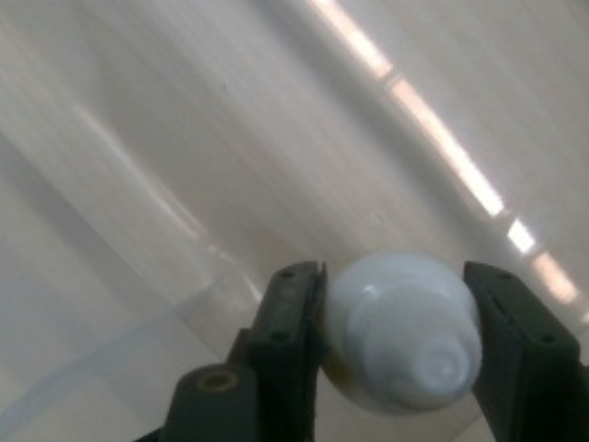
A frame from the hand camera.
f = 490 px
Operator: I need the width of the white bottle at 400,335. Give it in cm. Roughly is fine.
Robot: 3 cm
Operator: How far does the camera sit from the white bottle at 400,335 (cm)? Roughly is fine.
Robot: 8 cm
